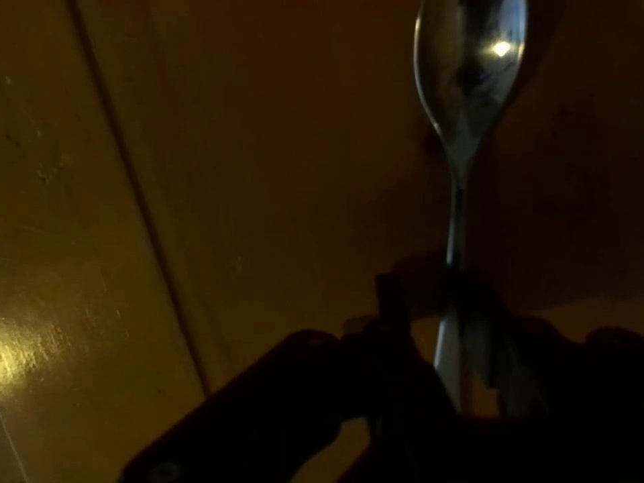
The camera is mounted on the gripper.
Estimate the distance between the camera and the silver spoon near (x=462, y=161). In cm, please. Number only. Answer: 15.7
What's the spatial distance between the spot at pixel (x=147, y=426) and the spot at pixel (x=255, y=86) in cm? Number only. Answer: 12.9
Is the spot at pixel (x=147, y=426) further away from the camera than the spot at pixel (x=255, y=86)? Answer: yes
depth of the spot at pixel (x=580, y=216)
In cm, please. Number only. Answer: 16.3
depth from camera for the spot at pixel (x=172, y=31)
In cm, please. Number only. Answer: 16.0
distance camera the spot at pixel (x=324, y=66)
In cm, please. Number only. Answer: 15.9
how far apart the silver spoon near (x=462, y=161) and the spot at pixel (x=190, y=86)
In cm, please. Number only. Answer: 9.2
